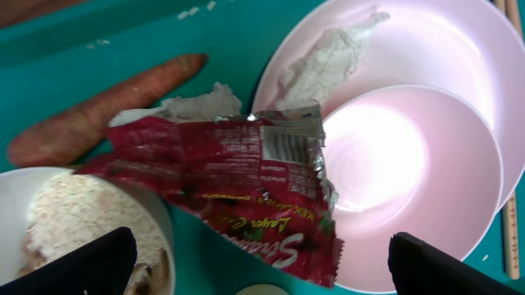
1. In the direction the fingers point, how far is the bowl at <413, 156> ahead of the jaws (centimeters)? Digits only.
9.6
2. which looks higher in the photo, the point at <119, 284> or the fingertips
the fingertips
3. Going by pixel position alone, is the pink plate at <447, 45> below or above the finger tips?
above
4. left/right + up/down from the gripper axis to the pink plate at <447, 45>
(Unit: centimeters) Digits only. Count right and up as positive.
(+11.9, +5.7)
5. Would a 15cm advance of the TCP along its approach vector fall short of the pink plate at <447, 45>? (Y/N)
N
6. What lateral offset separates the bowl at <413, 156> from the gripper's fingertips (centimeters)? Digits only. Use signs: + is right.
+10.7
